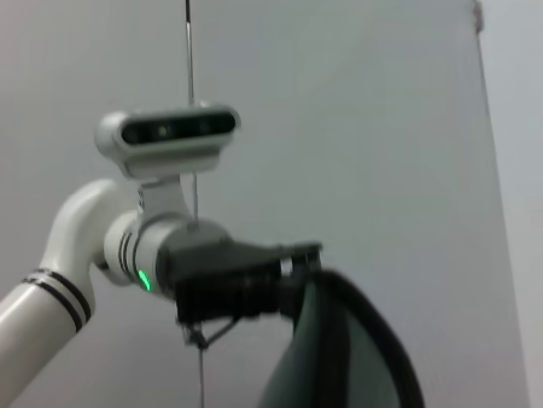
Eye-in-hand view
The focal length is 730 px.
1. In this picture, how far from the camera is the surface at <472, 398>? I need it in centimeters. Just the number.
87.6
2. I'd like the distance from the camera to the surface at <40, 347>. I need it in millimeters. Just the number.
541
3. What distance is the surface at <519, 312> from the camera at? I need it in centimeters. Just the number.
91.9
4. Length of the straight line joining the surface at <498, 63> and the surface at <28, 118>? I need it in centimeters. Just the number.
59.7
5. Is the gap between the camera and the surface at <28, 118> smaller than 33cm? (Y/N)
N
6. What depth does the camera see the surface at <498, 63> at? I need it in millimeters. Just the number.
964
